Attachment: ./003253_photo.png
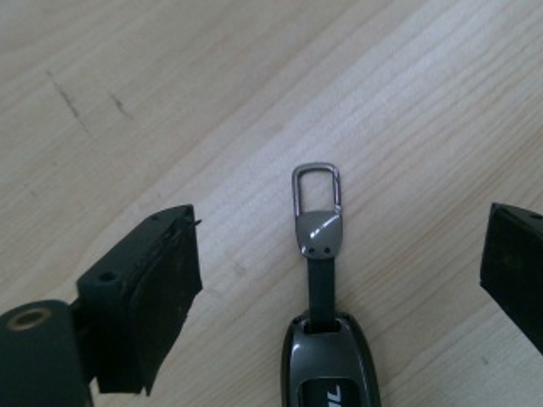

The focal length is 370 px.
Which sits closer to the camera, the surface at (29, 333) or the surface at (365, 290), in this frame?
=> surface at (29, 333)
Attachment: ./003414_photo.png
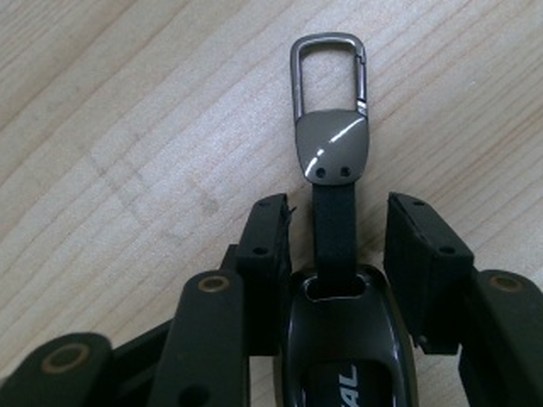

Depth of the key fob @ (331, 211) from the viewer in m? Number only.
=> 0.088
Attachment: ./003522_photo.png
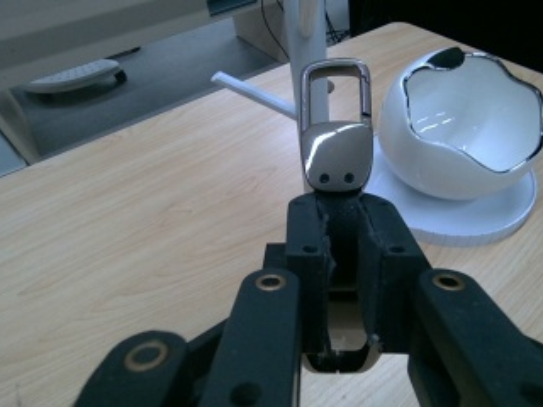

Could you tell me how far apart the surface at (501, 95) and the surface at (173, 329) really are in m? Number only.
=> 0.342
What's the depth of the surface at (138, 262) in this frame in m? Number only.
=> 0.332
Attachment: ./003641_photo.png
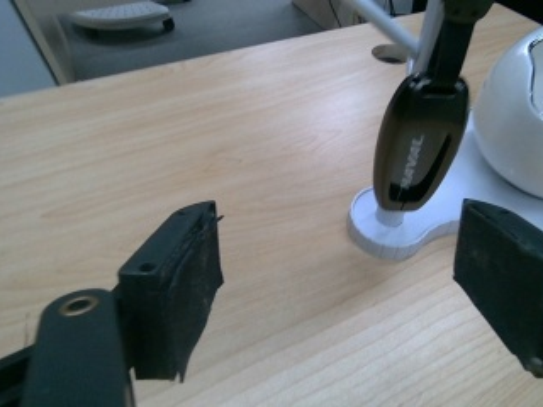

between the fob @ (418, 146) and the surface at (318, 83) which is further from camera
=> surface at (318, 83)
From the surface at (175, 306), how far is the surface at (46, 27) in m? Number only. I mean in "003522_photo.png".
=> 1.265
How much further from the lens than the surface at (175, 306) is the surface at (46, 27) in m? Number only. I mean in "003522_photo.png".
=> 0.903
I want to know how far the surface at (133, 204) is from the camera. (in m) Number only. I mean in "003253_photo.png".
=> 0.186
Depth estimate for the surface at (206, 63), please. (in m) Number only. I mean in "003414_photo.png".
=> 0.112
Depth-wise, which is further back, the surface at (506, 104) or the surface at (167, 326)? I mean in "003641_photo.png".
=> surface at (506, 104)
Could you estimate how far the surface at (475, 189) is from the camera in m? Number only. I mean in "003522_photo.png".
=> 0.272
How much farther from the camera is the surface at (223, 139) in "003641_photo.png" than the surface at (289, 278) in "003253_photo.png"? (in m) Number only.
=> 0.169
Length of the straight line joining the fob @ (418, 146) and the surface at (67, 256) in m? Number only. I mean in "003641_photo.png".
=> 0.239
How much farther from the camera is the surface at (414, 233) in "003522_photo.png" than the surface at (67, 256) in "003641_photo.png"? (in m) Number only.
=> 0.044
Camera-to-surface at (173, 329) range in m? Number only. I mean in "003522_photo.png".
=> 0.284
